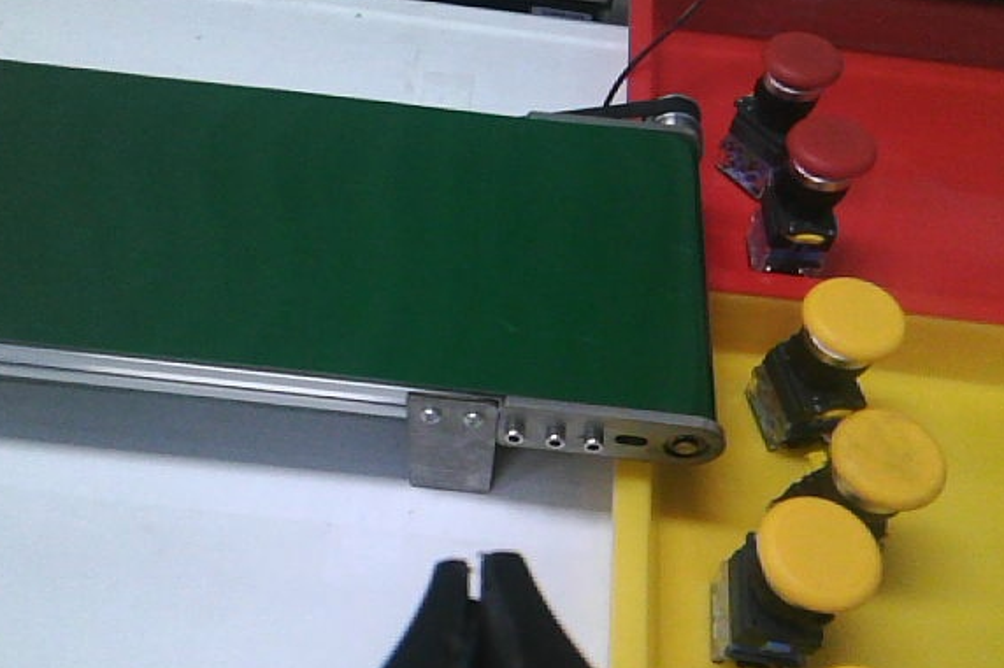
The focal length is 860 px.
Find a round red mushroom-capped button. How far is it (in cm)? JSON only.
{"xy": [803, 62], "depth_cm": 41.0}
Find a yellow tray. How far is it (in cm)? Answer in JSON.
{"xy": [950, 626], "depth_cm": 34.0}
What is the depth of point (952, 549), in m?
0.359
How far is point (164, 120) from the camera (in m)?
0.370
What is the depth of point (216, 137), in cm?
36.6
